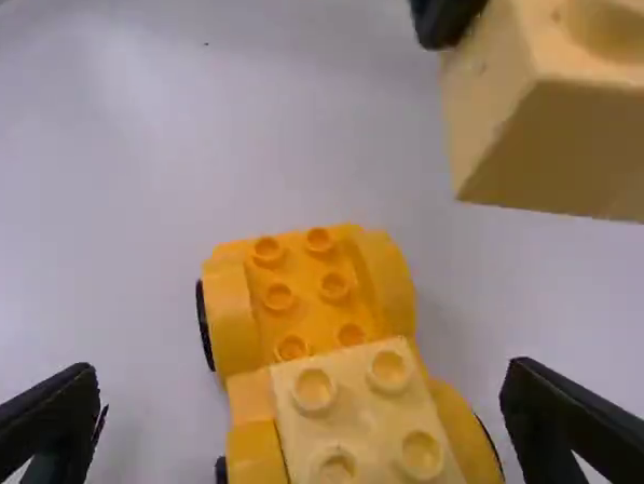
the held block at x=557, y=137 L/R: right
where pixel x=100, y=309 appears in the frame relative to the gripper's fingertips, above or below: above
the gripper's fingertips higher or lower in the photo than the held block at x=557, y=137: lower
